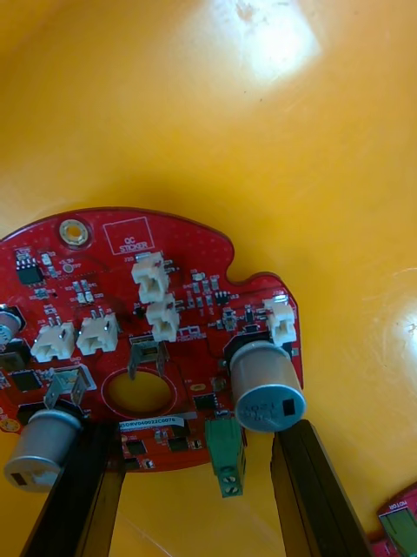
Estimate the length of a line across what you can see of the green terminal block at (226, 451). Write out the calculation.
Actual size ≈ 2.2 cm
Edges: (221, 419), (233, 495)
Size in pixels = √((233 - 221)² + (495 - 419)²) = 77 px
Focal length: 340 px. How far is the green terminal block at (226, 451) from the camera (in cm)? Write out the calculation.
Depth = focal length · actual size / size in pixels = 340 · 2.2 / 77 = 9.7 cm
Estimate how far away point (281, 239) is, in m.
0.089
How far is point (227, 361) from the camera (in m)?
0.088
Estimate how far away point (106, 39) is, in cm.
7.4
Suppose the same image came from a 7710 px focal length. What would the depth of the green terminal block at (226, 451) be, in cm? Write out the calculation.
Depth = focal length · actual size / size in pixels = 7710 · 2.2 / 77 = 220.3 cm
